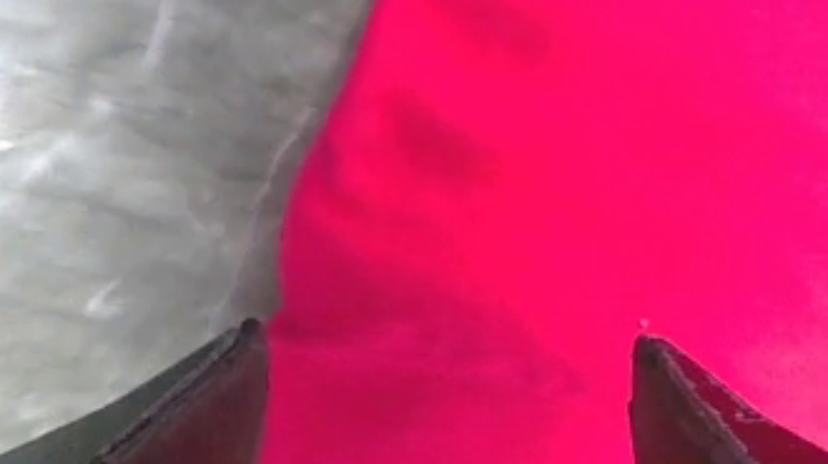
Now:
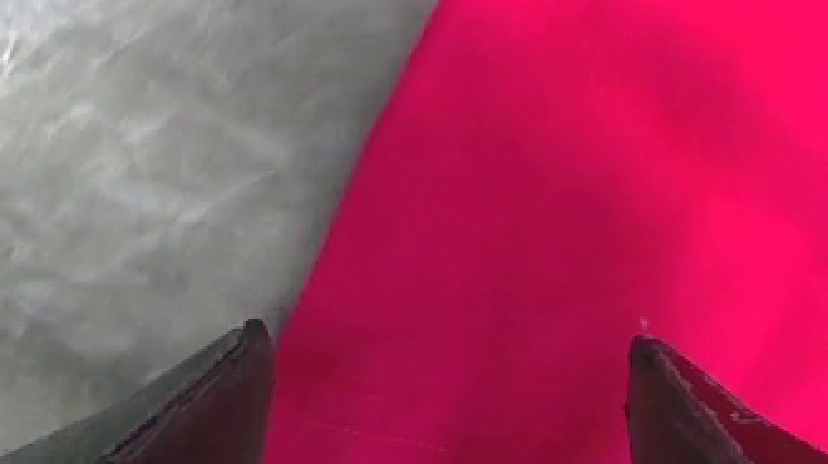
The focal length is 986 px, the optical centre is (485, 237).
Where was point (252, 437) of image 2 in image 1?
on the gripper
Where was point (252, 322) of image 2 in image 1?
on the gripper
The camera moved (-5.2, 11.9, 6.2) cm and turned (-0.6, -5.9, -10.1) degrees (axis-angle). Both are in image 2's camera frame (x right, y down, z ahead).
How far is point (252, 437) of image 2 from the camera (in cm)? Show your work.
Same point in image 1: it moves with the camera, so can't triangulate
Estimated depth ≈ 13.9 cm
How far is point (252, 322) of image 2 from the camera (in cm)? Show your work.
Same point in image 1: it moves with the camera, so can't triangulate
Estimated depth ≈ 15.4 cm
